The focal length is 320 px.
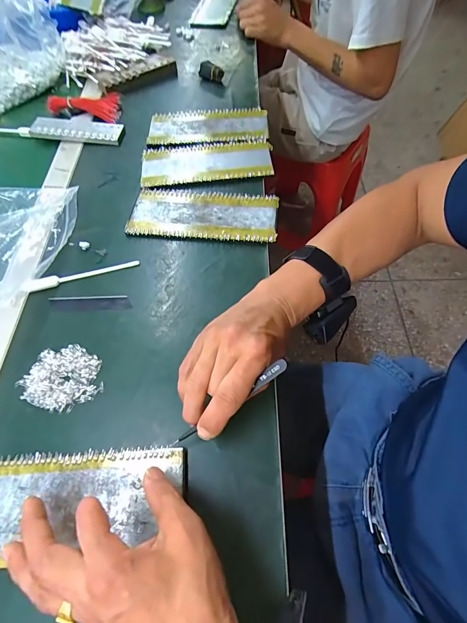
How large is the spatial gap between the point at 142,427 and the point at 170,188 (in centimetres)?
32.9

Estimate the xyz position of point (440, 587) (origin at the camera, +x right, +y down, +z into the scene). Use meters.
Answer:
(0.169, 0.225, 0.260)

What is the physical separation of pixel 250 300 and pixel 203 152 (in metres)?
0.302

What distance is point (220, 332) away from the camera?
0.926 ft

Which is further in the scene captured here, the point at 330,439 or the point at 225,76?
the point at 225,76

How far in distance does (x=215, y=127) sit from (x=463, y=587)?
0.622m

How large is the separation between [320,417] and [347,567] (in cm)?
21.6

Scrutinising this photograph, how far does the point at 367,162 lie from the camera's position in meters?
1.587

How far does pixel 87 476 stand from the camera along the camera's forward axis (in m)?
0.290

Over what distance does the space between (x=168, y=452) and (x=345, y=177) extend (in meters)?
1.143

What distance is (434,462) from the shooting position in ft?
0.927

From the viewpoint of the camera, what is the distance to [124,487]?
286 mm

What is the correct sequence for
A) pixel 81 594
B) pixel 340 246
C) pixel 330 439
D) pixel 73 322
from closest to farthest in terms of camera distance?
1. pixel 81 594
2. pixel 340 246
3. pixel 73 322
4. pixel 330 439

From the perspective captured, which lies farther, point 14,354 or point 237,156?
point 237,156

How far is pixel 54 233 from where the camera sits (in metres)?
0.435

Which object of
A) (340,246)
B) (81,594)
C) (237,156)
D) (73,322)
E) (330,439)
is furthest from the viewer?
(237,156)

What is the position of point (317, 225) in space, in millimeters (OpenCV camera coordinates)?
(338, -347, 1287)

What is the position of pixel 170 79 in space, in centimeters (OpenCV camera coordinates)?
(-11.8, -43.4, 59.8)

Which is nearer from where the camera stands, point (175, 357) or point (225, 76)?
point (175, 357)

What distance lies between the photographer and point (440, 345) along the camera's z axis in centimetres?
111.3

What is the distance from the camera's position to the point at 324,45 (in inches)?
25.97

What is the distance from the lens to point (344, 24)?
638mm

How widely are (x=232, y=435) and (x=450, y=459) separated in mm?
190
